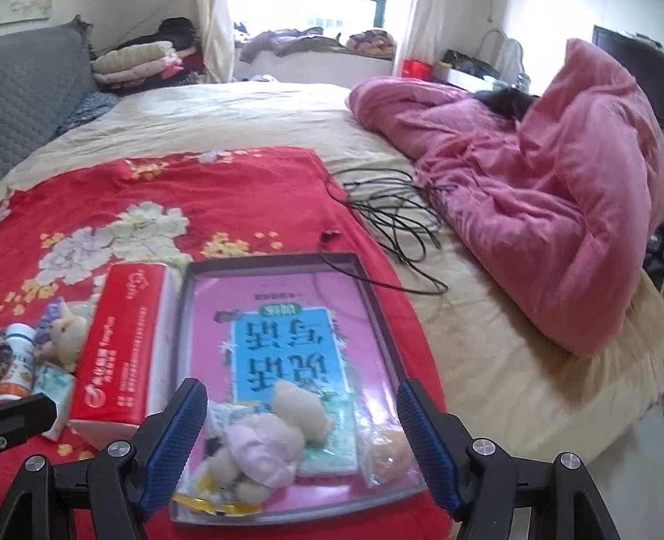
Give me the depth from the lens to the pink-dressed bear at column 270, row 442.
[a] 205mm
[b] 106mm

a

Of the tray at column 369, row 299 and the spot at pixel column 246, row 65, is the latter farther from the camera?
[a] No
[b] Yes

b

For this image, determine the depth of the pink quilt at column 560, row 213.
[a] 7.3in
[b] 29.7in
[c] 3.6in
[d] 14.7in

d

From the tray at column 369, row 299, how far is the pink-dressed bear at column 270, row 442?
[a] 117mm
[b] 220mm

b

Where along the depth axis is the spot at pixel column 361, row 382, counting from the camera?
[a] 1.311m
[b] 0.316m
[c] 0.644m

b

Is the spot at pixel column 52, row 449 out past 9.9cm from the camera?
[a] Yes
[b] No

a

